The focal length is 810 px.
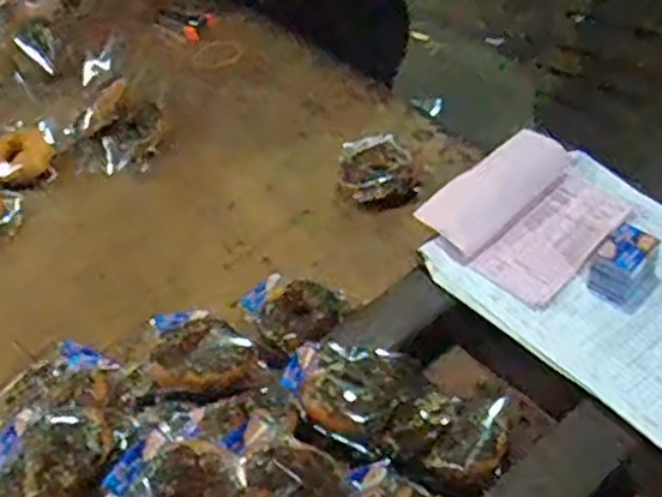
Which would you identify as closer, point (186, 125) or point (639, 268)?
point (639, 268)

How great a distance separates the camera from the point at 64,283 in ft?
2.79

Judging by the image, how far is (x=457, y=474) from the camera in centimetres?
62.5

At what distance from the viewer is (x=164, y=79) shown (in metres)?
1.03

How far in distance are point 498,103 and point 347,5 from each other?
1.03 meters

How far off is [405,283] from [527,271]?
11.7 centimetres

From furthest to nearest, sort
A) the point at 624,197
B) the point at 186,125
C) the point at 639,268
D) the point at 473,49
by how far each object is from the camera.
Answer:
1. the point at 473,49
2. the point at 186,125
3. the point at 624,197
4. the point at 639,268

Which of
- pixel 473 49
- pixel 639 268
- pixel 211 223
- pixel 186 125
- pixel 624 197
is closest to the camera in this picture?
pixel 639 268

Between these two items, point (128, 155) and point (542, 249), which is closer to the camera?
point (542, 249)

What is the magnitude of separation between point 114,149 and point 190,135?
90mm

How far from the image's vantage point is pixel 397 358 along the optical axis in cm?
67.2

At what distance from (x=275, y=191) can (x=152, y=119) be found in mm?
192

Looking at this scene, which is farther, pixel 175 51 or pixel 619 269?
pixel 175 51

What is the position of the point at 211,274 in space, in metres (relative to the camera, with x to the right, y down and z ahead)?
(-0.124, 0.027, 0.838)

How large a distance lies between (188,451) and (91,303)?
1.075 feet

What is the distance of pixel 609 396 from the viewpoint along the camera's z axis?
0.64 m

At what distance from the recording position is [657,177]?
2260 mm

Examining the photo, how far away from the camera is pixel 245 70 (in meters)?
1.05

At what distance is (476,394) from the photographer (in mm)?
692

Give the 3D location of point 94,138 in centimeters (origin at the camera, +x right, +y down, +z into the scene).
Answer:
(-28.1, -13.0, 95.9)

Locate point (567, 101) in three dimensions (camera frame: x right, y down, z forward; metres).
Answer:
(0.643, -0.399, 2.195)

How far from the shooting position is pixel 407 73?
2.32 meters

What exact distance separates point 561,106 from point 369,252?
1558mm
